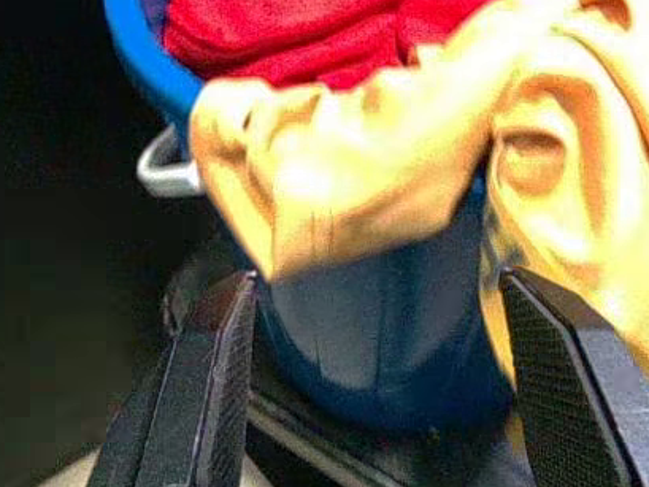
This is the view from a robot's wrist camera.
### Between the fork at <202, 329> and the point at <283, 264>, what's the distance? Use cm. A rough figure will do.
Not visible.

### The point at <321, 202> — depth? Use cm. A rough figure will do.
Roughly 19 centimetres.

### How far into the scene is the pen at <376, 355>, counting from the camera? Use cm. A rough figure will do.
No pen in view.

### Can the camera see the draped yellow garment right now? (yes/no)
Yes.

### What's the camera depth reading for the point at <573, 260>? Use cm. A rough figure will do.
Roughly 18 centimetres.

